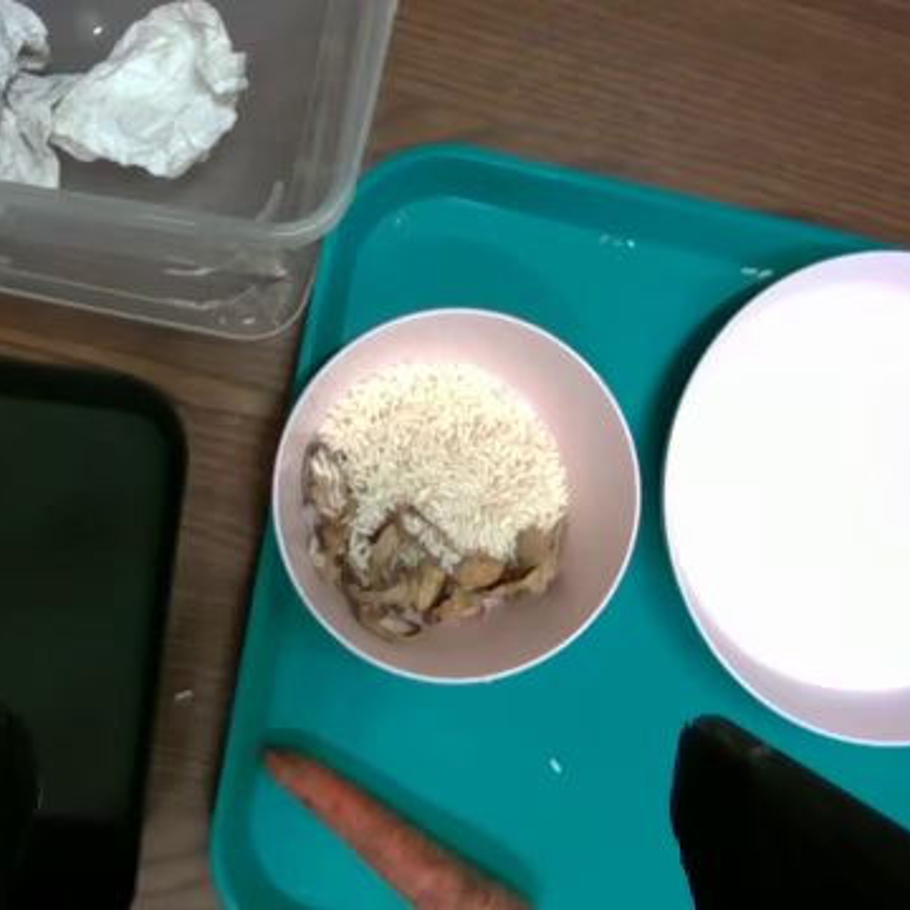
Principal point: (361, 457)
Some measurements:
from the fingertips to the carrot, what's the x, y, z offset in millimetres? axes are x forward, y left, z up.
(191, -24, -112)

